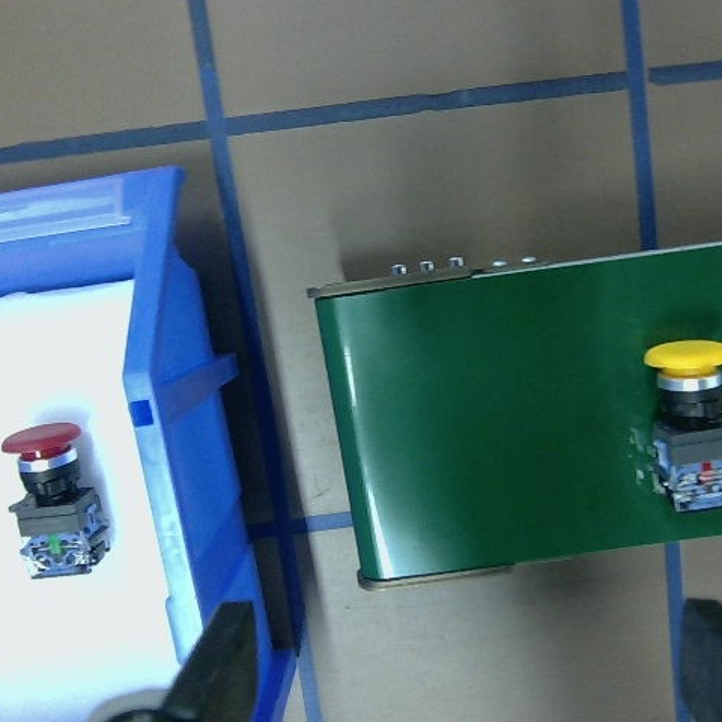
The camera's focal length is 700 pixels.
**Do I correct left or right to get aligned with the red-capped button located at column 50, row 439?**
left

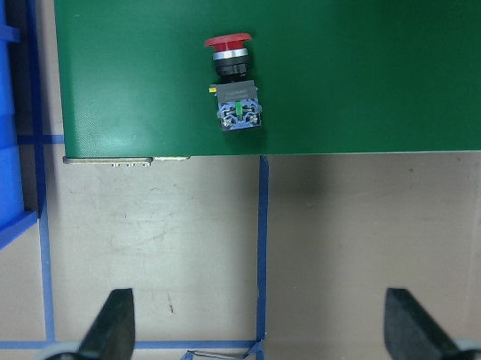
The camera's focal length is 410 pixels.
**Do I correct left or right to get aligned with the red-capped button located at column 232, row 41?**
left

